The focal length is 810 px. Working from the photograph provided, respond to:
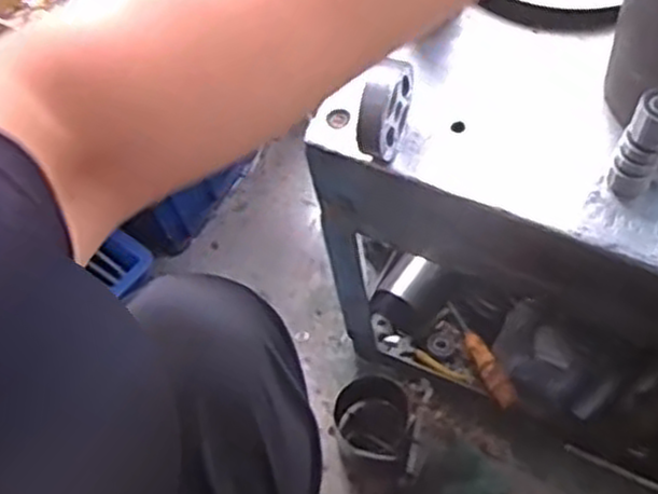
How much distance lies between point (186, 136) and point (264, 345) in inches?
8.89

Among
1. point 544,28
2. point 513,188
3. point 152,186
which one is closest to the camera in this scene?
point 152,186

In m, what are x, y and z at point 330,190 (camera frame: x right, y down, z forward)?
(0.002, -0.051, 0.731)

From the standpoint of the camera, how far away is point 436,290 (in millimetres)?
1046

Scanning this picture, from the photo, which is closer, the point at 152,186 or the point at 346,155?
the point at 152,186

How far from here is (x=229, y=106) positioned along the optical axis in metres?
0.375

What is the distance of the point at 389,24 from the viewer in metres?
0.397

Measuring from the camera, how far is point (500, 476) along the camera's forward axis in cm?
92.5

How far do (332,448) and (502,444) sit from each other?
0.687ft

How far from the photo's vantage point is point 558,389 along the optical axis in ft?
3.050

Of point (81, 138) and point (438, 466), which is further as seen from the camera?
point (438, 466)

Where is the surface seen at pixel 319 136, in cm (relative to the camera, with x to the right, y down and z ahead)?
(-0.7, -9.3, 68.3)

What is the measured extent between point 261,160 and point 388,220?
0.543m

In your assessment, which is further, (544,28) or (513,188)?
(544,28)

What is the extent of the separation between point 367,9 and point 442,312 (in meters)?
0.728

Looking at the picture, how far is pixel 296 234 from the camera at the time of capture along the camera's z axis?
1178 millimetres

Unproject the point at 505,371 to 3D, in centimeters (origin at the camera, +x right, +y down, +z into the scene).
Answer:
(21.1, 14.9, 95.6)

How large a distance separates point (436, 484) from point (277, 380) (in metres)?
0.448

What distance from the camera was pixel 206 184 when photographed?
1214 mm

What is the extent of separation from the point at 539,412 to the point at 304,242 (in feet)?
1.350

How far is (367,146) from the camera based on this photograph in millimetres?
627

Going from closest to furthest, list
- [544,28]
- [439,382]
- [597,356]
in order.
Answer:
1. [544,28]
2. [597,356]
3. [439,382]

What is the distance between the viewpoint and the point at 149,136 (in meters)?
0.360
